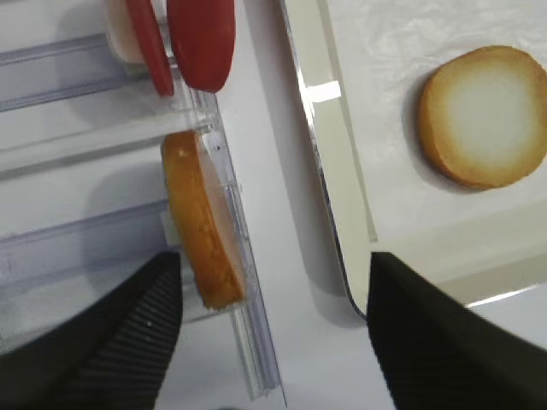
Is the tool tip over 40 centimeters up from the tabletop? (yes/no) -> No
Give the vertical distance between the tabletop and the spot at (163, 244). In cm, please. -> It's 0.0 centimeters up.
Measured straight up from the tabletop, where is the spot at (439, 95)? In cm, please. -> Its height is 1.7 centimeters.
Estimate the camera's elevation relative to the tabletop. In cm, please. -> It's 28.8 centimeters up.
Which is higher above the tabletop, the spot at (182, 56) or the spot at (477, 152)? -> It's the spot at (182, 56).
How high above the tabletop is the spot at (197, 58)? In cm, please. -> It's 5.0 centimeters up.
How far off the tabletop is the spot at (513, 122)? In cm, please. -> Its height is 1.6 centimeters.
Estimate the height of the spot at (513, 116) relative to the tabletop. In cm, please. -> It's 1.6 centimeters up.
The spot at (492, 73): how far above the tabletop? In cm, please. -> It's 1.6 centimeters up.
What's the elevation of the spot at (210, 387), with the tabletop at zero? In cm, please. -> Its height is 0.0 centimeters.
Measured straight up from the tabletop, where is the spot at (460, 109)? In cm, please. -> Its height is 1.6 centimeters.
